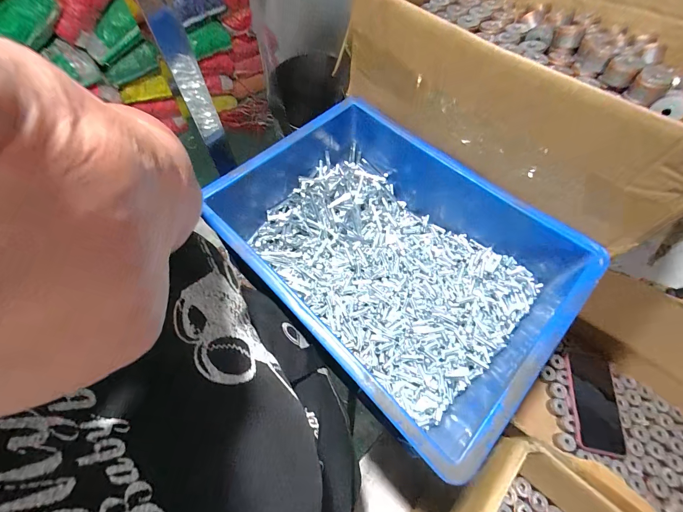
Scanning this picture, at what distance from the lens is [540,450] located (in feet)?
1.104

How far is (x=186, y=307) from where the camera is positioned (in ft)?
0.533

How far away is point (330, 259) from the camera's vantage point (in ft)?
1.527

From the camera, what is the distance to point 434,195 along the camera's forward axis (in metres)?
0.468

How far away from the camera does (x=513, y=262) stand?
16.29 inches

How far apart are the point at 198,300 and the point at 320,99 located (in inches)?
23.84

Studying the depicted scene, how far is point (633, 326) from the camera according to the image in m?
0.587

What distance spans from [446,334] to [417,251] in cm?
13.3

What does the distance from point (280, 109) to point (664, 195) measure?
18.76 inches

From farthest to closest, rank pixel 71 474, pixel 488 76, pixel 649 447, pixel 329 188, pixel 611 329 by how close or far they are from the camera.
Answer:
pixel 611 329 → pixel 649 447 → pixel 329 188 → pixel 488 76 → pixel 71 474

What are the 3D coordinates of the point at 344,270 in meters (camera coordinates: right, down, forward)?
(0.005, 0.022, 0.458)

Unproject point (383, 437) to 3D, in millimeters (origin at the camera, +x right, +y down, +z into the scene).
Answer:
(75, 320, 539)

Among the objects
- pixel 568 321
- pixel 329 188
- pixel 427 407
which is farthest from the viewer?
pixel 329 188

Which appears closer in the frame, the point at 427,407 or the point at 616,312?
the point at 427,407

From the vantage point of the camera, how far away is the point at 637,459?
1.688 feet

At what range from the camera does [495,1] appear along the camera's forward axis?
1.454 ft

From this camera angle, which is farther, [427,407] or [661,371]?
[661,371]

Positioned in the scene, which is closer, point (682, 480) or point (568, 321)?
point (568, 321)

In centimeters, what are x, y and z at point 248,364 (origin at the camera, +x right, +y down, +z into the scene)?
(-5.3, 6.2, 17.3)

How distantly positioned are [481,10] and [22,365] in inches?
24.17

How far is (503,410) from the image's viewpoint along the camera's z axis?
0.262m

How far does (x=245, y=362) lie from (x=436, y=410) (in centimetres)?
28.8

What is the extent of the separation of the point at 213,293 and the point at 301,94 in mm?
612
